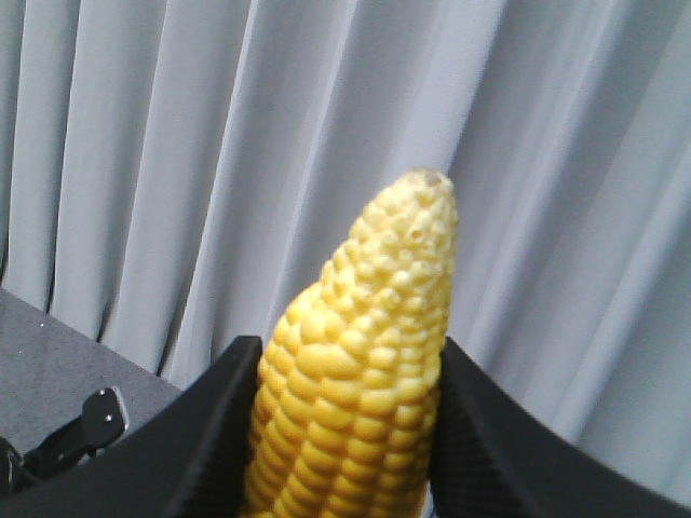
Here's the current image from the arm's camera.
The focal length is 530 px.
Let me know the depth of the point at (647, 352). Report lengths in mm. Roughly 583 millimetres.
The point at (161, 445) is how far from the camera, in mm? 73 millimetres.
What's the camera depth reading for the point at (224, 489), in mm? Depth: 83 millimetres.
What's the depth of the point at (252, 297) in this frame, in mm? 802 millimetres, roughly.
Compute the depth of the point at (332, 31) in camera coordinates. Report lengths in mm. Close to 626 millimetres.
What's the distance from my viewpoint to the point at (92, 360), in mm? Roughly 860 millimetres.
